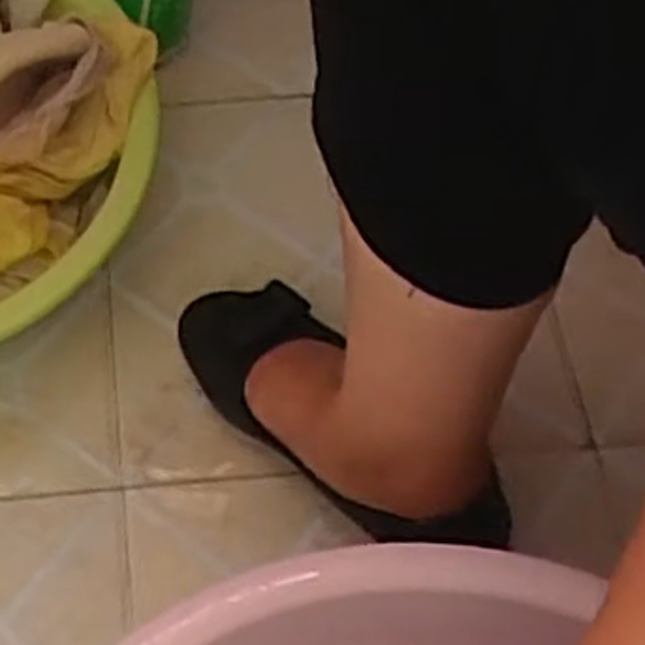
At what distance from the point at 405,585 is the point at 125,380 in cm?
29.1

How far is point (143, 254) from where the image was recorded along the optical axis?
29.93 inches

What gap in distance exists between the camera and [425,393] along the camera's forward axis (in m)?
0.52

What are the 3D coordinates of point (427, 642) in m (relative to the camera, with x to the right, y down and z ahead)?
(0.047, 0.147, 0.517)

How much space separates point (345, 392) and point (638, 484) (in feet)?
0.89

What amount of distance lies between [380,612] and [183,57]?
0.51m

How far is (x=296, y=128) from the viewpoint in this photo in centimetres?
84.3

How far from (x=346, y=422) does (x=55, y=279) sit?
19.2cm

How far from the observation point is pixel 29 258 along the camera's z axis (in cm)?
65.5

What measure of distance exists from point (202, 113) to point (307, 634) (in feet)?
1.51

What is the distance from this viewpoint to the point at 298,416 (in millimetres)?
620

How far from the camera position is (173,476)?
679mm

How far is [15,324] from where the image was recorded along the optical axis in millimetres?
610

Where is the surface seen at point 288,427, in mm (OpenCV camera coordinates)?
(-21, 60, 627)

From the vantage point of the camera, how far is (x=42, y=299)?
2.008 ft

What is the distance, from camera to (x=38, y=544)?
25.43 inches

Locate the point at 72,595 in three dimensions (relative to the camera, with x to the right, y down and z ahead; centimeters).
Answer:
(-14.9, 16.2, 63.4)

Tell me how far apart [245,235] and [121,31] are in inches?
7.04
